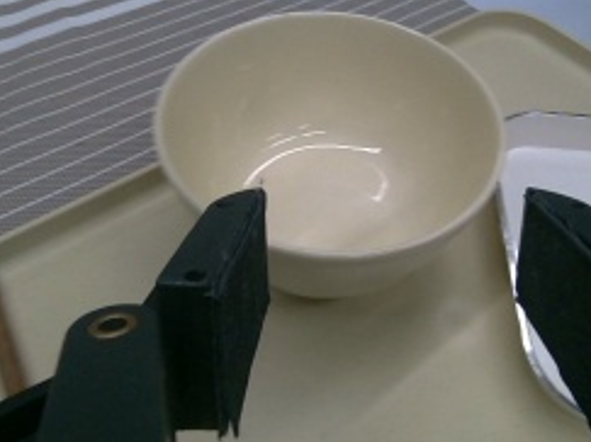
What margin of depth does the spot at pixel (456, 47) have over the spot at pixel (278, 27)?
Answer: 9.6 cm.
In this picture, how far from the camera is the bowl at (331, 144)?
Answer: 24.9 cm.
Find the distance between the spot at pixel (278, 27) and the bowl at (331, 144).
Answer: 6.0 cm.
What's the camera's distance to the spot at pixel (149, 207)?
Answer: 23.8 cm.
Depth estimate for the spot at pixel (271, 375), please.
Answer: 19.6 cm.
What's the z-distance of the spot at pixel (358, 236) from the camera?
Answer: 23.0 cm.
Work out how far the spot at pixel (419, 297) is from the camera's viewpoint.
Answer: 21.4 cm.
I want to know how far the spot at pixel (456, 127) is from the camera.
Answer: 20.6 cm.
